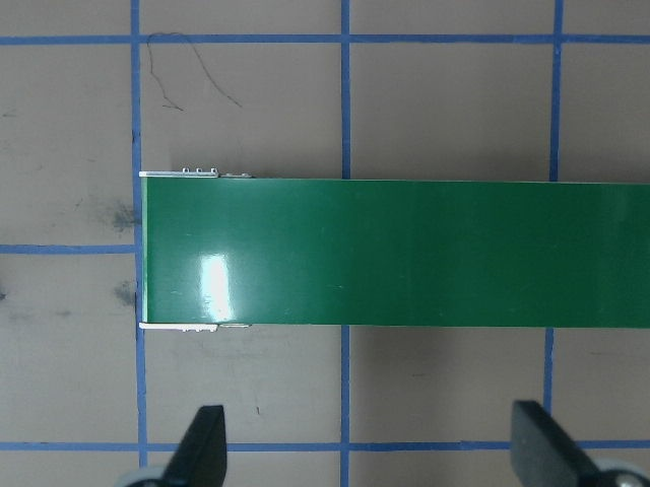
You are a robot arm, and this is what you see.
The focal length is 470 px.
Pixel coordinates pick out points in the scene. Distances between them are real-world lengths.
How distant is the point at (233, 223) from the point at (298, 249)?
About 2.8 in.

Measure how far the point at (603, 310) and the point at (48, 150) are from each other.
About 25.2 in.

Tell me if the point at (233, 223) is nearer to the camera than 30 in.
Yes.

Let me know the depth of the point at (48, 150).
About 21.4 in.

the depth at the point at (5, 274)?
About 21.6 in.

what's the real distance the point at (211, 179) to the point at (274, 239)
About 3.5 in.

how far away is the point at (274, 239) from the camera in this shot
About 18.9 in.

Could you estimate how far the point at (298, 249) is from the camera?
About 18.9 in.

